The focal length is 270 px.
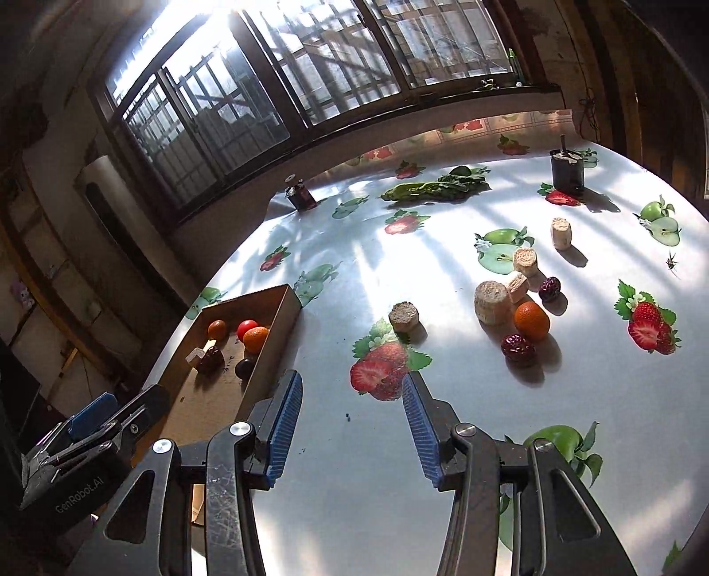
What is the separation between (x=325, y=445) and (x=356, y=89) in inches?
58.09

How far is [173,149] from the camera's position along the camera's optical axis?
1.39m

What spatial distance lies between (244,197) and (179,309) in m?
0.99

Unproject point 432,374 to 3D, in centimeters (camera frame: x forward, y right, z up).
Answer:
(21.0, 6.7, -5.6)

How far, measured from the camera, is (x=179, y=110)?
1.13m

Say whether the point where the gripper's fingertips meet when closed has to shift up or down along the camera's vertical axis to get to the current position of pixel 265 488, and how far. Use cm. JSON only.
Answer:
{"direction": "down", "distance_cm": 1.7}

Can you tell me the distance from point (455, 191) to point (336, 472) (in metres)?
0.42

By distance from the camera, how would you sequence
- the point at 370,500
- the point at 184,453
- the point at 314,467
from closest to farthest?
the point at 184,453
the point at 370,500
the point at 314,467

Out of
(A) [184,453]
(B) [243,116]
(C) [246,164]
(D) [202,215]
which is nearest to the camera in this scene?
(A) [184,453]

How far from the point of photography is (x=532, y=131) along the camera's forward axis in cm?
42.8

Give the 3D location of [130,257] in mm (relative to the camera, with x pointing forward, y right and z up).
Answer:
(1435, -1545, 344)

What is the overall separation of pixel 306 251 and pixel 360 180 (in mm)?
310

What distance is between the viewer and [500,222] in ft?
1.02

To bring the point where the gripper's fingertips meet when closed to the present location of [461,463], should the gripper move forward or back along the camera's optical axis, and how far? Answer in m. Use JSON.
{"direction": "back", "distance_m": 0.064}

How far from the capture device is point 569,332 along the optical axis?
17.1 centimetres

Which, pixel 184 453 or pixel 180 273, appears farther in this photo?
pixel 180 273

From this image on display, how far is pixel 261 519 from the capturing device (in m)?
0.17

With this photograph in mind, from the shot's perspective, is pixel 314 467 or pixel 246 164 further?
pixel 246 164

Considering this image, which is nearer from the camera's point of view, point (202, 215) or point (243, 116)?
point (243, 116)

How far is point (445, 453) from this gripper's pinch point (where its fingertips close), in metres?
0.07

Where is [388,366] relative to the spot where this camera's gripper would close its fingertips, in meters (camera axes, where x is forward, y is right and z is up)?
(0.105, 0.033, -0.016)

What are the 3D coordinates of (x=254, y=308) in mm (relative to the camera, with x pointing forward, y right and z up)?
(378, -139, -3)

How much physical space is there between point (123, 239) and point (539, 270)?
211.7 centimetres

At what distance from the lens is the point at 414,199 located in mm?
455

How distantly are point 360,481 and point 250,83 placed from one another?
1.73 meters

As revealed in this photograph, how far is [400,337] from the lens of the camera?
0.25m

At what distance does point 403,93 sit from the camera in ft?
3.27
